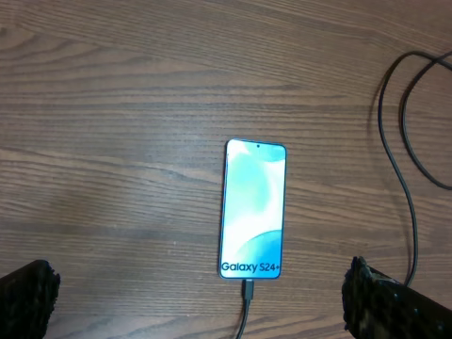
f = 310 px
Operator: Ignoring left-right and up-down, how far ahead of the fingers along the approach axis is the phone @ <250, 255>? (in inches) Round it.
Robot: 8 inches.
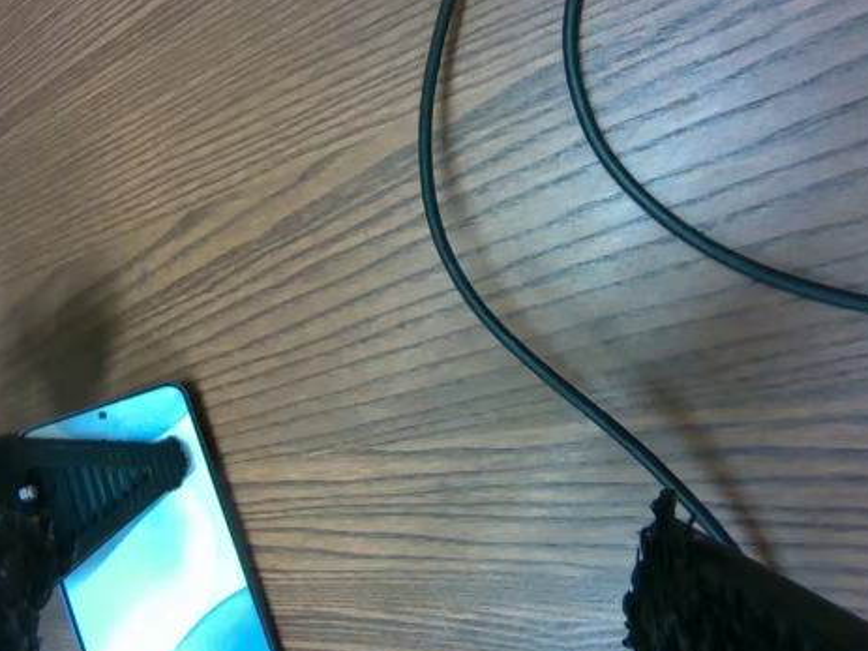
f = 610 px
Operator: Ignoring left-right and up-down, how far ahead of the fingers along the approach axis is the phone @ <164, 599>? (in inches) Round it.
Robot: 6 inches.
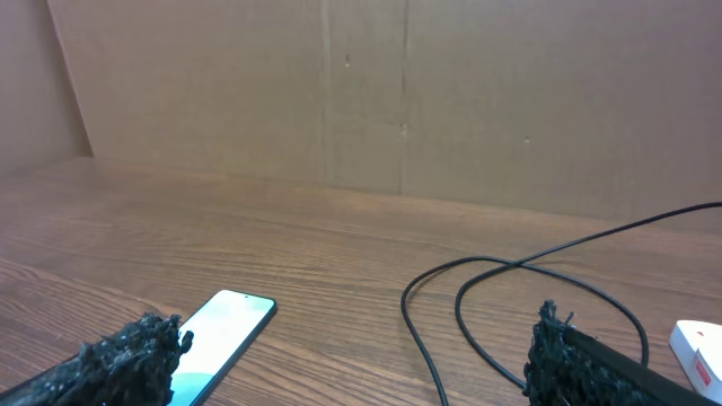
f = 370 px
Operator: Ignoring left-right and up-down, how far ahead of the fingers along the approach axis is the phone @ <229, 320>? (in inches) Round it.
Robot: 8 inches.
